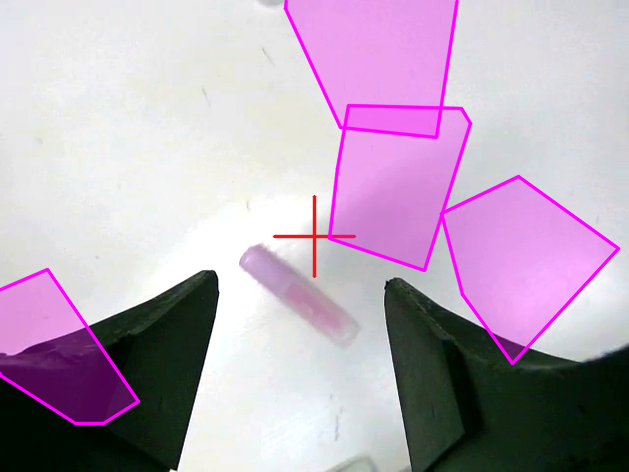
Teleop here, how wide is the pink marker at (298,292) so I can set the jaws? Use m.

0.029 metres

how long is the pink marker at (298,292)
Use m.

0.120 metres

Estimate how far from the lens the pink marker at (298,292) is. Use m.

0.326 metres

